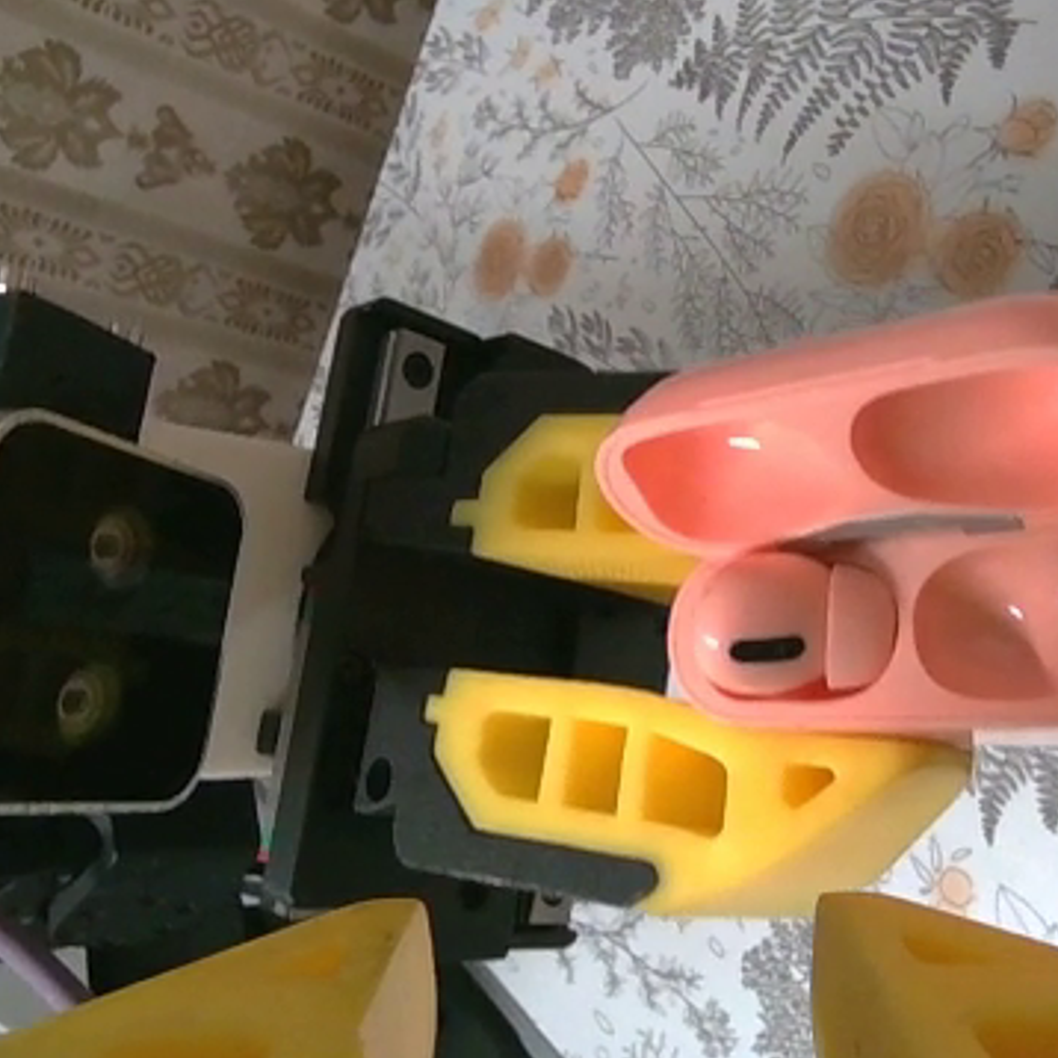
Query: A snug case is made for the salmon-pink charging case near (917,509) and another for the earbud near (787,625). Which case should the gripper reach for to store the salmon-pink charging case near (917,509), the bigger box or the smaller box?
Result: The bigger box.
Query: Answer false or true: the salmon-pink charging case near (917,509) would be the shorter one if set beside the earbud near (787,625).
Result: False.
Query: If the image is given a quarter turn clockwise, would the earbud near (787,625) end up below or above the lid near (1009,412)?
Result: Above.
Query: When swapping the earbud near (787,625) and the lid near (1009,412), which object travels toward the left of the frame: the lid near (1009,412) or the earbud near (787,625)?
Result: The lid.
